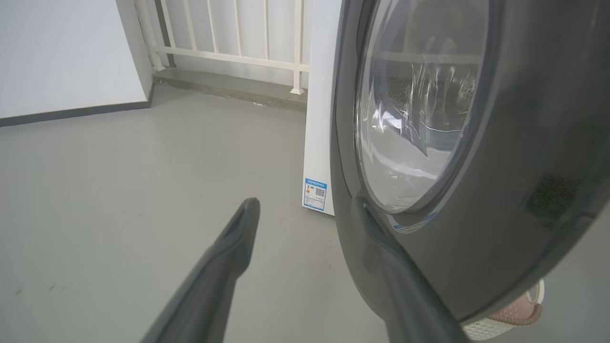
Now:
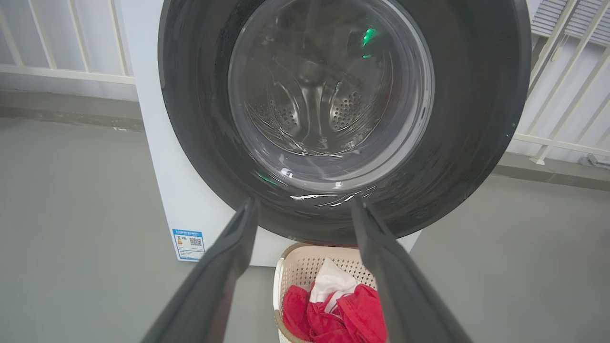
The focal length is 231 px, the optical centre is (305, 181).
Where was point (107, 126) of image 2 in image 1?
[248, 101]
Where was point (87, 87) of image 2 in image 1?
[235, 69]
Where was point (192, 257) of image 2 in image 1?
[313, 205]
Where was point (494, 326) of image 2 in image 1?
out of view
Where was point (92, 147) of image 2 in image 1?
[239, 115]
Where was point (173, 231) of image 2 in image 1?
[305, 180]
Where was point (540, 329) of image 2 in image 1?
out of view
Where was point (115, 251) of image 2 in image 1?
[258, 190]
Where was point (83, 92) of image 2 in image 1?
[232, 72]
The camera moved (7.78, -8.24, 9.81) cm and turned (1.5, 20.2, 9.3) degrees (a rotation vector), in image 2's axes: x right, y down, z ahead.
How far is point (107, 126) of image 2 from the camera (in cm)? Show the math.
In image 1: (248, 101)
Lens distortion: too large to triangulate
Estimated depth ≈ 99.6 cm
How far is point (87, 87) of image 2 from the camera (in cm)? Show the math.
In image 1: (235, 69)
Lens distortion: too large to triangulate
Estimated depth ≈ 107.9 cm
